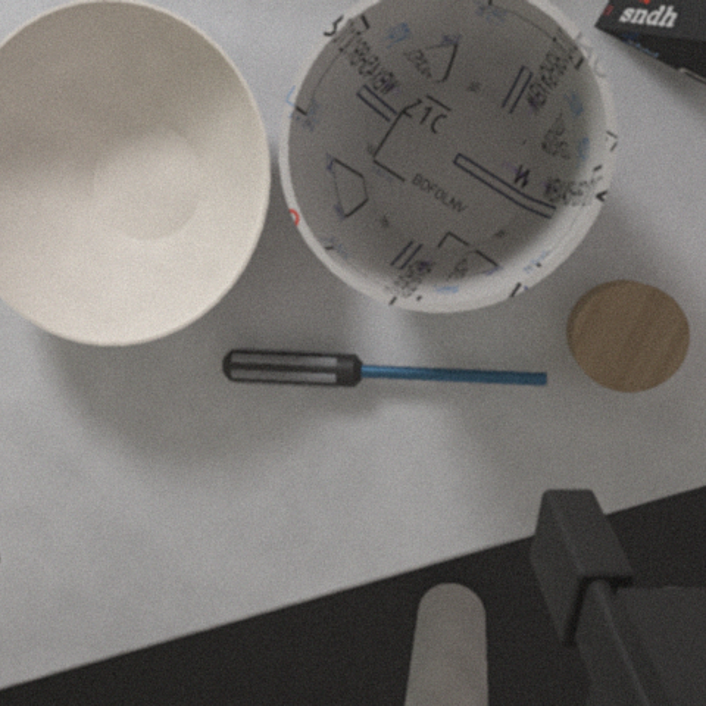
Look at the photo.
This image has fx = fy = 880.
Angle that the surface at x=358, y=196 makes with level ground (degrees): 73°
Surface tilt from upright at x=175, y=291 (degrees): 43°
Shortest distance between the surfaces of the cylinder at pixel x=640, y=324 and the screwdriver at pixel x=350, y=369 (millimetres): 12 millimetres
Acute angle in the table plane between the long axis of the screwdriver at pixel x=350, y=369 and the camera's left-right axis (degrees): 1°
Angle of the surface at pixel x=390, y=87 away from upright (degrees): 16°
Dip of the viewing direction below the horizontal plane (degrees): 79°
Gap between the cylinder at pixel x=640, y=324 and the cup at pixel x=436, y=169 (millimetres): 31 millimetres
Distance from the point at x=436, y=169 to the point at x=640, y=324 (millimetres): 97 millimetres
